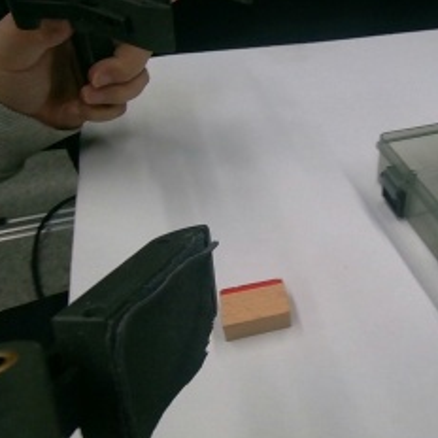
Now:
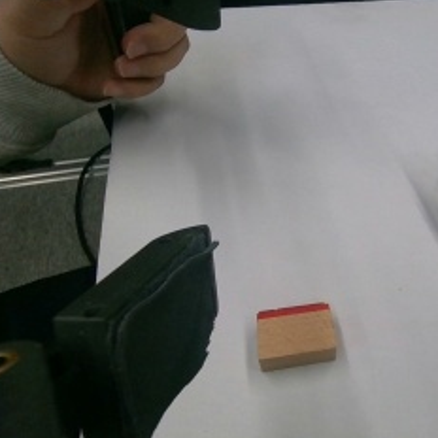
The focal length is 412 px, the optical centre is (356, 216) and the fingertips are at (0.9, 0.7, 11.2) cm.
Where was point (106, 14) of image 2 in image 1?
[74, 51]
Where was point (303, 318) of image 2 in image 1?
[260, 292]
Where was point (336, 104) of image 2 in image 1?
[284, 125]
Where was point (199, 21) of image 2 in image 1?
[157, 46]
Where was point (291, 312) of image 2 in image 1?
[249, 288]
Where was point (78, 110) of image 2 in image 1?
[47, 137]
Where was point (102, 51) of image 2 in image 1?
[71, 86]
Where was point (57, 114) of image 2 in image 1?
[28, 141]
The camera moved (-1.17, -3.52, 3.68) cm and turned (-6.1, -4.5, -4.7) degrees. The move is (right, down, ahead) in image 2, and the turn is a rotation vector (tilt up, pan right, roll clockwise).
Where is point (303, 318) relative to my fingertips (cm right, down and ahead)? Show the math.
In image 1: (260, 292)
Lens distortion: small
Without the rotation = (260, 292) rotated by (6.1, 4.5, 4.7) degrees = (291, 240)
Disparity in y = 240 - 318 = -78 px
Pixels from centre = 240 - 216 = 24 px
Depth = (focal length · move down - pixels from centre · move ahead) / disparity = (412 · (-3.52) - 24 · 3.68) / (-78) = (-1450.24 - 88.32) / (-78) = -1538.56 / (-78) = 19.7 cm
Right of the camera = (x - centre x) · depth / focal length = (303 - 356) · 19.7 / 412 = -2.5 cm
Down from the camera = (y - centre y) · depth / focal length = (318 - 216) · 19.7 / 412 = 4.9 cm
Offset = (right, down, depth) - fingertips = (-2.5, 4.9, 19.7) - (0.9, 0.7, 11.2) = (-3.4, 4.2, 8.5) cm
If I closed now, would that point be between the fingertips? no
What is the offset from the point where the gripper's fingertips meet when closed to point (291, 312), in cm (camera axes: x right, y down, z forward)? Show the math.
In image 1: (249, 288)
Lens distortion: small
Without the rotation = (249, 288) rotated by (6.1, 4.5, 4.7) degrees = (280, 235)
Disparity in y = 235 - 312 = -77 px
Pixels from centre = 235 - 216 = 19 px
Depth = (focal length · move down - pixels from centre · move ahead) / disparity = (412 · (-3.52) - 19 · 3.68) / (-77) = (-1450.24 - 69.92) / (-77) = -1520.16 / (-77) = 19.7 cm
Right of the camera = (x - centre x) · depth / focal length = (291 - 356) · 19.7 / 412 = -3.1 cm
Down from the camera = (y - centre y) · depth / focal length = (312 - 216) · 19.7 / 412 = 4.6 cm
Offset = (right, down, depth) - fingertips = (-3.1, 4.6, 19.7) - (0.9, 0.7, 11.2) = (-4.0, 3.9, 8.5) cm
If I closed now, would that point be between the fingertips? no
